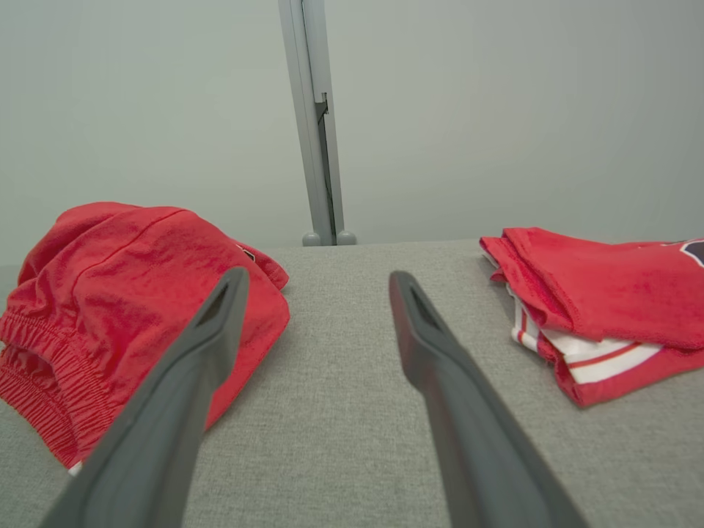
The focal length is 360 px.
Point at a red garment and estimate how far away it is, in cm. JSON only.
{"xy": [127, 262], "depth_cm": 21.6}
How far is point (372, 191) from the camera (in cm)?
66.6
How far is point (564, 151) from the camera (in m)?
0.58
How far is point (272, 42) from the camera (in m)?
0.56
